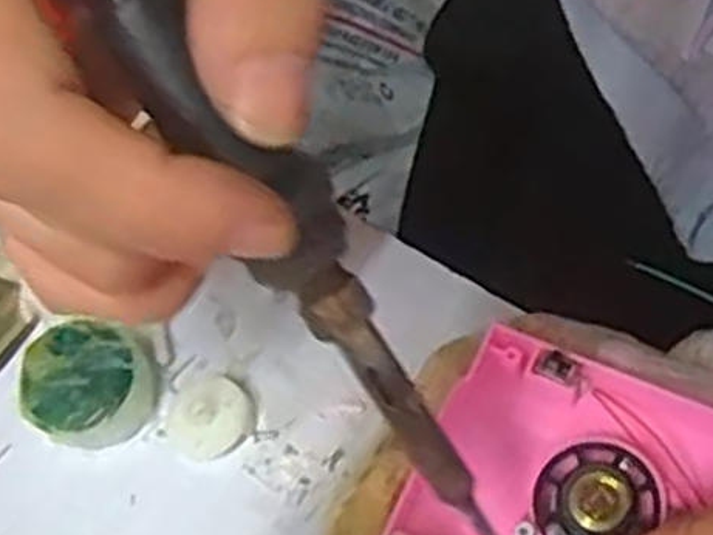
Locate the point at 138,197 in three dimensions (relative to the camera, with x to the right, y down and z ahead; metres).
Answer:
(-0.033, -0.010, 0.165)

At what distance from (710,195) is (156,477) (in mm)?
181

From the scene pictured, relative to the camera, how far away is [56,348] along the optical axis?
291 millimetres

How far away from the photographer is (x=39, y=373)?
28.9cm

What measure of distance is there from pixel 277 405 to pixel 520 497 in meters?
0.080

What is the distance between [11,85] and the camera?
0.533 feet

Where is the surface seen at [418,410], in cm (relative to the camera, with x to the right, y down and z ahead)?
(1.2, 2.8, 19.8)

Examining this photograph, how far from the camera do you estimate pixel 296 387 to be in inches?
11.49

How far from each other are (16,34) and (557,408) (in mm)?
138

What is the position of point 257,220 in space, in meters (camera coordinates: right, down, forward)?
(-0.015, -0.007, 0.171)

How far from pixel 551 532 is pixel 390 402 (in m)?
0.058

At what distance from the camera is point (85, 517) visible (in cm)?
28.5

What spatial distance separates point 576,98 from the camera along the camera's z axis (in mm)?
446

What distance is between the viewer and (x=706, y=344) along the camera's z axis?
9.90 inches

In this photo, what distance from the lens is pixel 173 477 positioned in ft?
0.939

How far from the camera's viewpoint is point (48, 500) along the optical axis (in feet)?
0.952

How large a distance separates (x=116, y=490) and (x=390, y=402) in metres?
0.120
